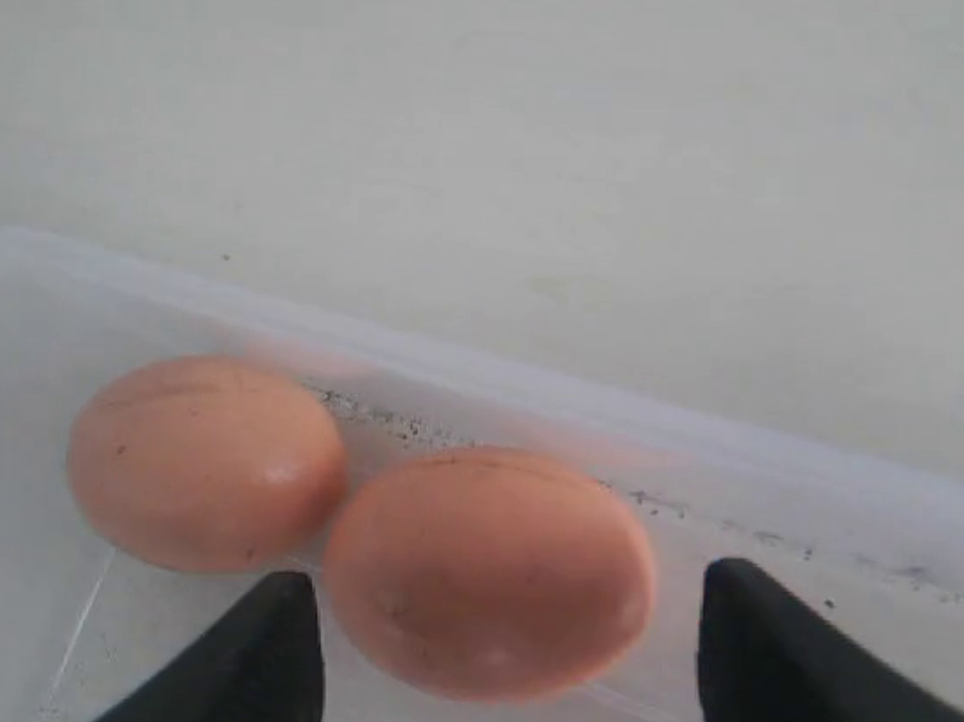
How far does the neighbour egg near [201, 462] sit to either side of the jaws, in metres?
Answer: Probably 0.05 m to the left.
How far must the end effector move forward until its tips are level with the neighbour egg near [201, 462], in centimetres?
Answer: About 4 cm along the axis.
